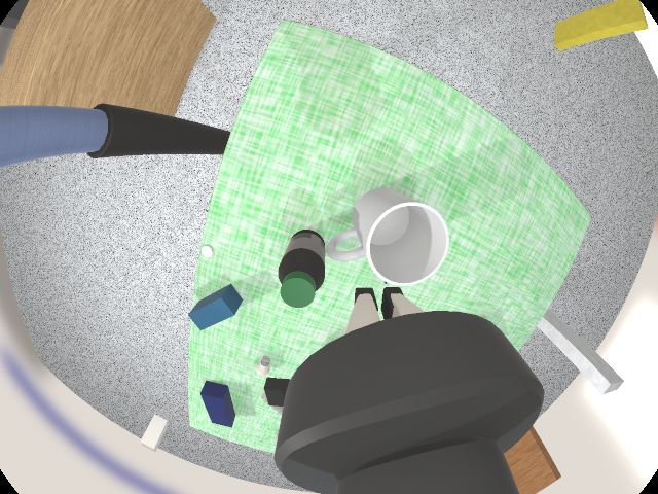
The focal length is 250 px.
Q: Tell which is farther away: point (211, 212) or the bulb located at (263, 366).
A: The bulb located at (263, 366), by depth.
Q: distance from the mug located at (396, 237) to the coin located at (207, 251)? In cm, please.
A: They're about 26.0 cm apart.
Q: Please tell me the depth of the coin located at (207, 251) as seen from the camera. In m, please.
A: It's 0.319 m away.
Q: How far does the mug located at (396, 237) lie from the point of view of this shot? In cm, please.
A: 31.4 cm.
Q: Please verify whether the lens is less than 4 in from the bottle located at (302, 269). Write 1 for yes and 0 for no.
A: 0
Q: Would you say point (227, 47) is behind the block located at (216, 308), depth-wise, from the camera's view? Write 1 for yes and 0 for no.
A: 1
